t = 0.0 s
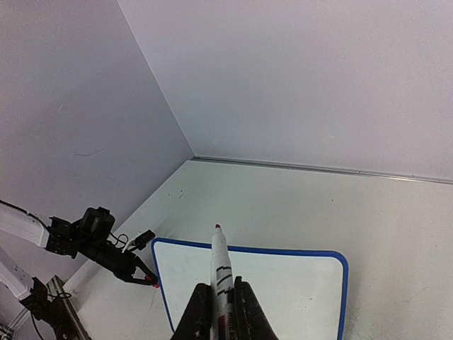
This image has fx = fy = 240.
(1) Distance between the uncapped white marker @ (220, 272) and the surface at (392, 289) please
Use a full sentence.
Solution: A straight line from the uncapped white marker @ (220, 272) to the surface at (392, 289) would be 40.0 cm long.
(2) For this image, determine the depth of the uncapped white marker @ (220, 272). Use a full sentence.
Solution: The camera is separated from the uncapped white marker @ (220, 272) by 9.7 cm.
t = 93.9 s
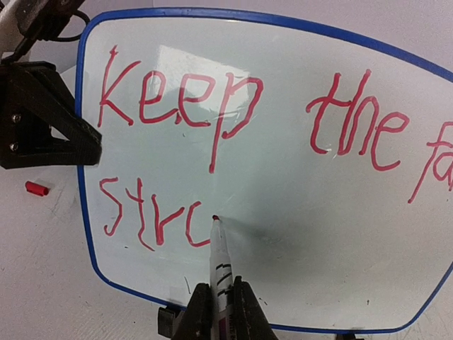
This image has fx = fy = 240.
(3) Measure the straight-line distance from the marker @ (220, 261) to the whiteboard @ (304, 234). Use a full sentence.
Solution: The actual distance between the marker @ (220, 261) and the whiteboard @ (304, 234) is close to 5.7 cm.
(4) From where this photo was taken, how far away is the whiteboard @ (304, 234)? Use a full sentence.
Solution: The camera sees the whiteboard @ (304, 234) at a depth of 13.4 cm.
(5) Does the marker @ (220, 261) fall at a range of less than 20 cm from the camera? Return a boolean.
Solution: true
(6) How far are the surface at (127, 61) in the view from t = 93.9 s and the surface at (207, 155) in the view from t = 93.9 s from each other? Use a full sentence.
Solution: The estimated distance from the surface at (207, 155) in the view from t = 93.9 s to the surface at (127, 61) in the view from t = 93.9 s is 6.9 cm.
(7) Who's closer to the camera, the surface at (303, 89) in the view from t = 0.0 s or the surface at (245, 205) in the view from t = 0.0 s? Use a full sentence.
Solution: Weighing the surface at (303, 89) in the view from t = 0.0 s against the surface at (245, 205) in the view from t = 0.0 s for camera distance, the nearer is the surface at (303, 89) in the view from t = 0.0 s.
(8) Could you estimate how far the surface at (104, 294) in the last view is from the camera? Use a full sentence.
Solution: Relative to the camera, the surface at (104, 294) in the last view sits at a depth of 20.2 cm.
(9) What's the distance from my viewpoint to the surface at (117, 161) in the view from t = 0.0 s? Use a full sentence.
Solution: The camera's distance to the surface at (117, 161) in the view from t = 0.0 s comes out to 82.1 cm.
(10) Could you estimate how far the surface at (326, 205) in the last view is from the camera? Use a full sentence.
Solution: The surface at (326, 205) in the last view appears at a camera distance of 12.6 cm.
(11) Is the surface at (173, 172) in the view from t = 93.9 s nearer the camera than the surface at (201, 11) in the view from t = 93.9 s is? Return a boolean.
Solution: false
